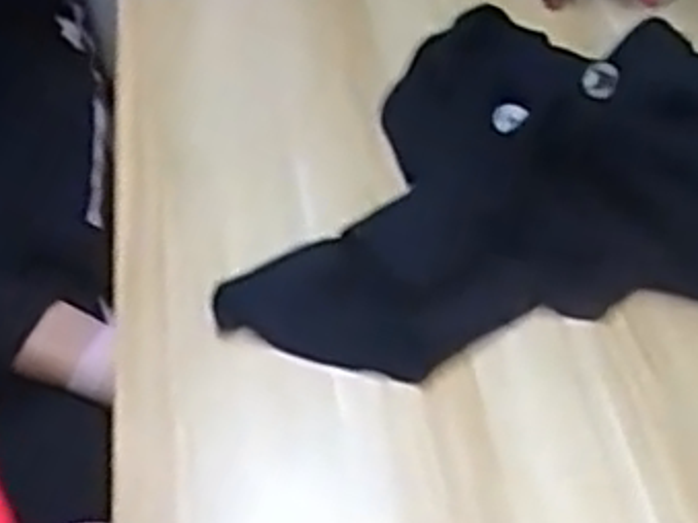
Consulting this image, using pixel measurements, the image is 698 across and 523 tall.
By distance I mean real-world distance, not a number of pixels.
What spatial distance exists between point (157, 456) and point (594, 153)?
1.169 ft

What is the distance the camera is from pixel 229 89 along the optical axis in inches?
40.75

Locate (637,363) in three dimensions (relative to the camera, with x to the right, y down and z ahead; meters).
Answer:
(0.191, 0.067, 0.766)

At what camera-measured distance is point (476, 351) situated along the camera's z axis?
768 millimetres

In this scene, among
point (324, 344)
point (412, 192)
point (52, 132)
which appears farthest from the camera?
point (52, 132)

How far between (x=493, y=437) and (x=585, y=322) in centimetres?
12.3

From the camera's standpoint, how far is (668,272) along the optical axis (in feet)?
2.637

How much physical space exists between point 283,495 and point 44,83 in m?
0.543

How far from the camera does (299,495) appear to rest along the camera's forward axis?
69.9cm

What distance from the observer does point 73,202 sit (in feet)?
3.478

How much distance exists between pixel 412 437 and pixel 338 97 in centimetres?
37.9

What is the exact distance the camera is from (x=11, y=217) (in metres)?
1.027

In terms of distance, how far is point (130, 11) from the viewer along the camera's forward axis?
109.2 centimetres

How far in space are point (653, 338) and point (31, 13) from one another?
64.3 cm

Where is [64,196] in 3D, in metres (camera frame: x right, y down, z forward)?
(-0.240, -0.054, 1.058)

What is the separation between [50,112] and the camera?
42.96 inches

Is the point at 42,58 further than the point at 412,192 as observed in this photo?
Yes

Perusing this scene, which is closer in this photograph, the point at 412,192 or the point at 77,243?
the point at 412,192

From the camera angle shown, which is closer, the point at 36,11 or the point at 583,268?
the point at 583,268

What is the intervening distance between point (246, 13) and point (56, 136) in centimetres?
19.9

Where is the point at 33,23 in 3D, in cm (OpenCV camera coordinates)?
(-27.6, -21.0, 111.4)

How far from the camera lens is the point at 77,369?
37.70 inches

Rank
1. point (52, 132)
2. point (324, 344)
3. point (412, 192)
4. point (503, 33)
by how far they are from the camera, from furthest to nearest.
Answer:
point (52, 132)
point (503, 33)
point (412, 192)
point (324, 344)
